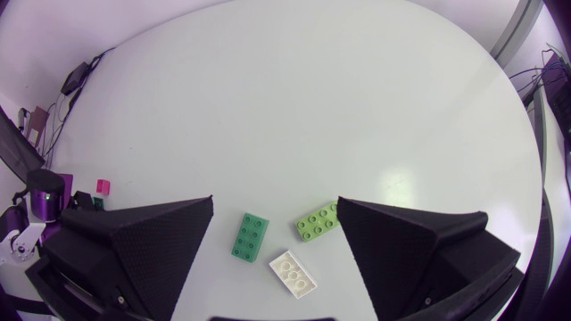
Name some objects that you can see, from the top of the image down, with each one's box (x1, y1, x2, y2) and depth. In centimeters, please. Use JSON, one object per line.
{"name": "light green toy brick", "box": [295, 201, 339, 242], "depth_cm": 24.0}
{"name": "dark green toy brick", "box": [232, 213, 269, 262], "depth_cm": 25.0}
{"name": "white toy brick", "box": [269, 251, 317, 299], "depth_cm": 22.7}

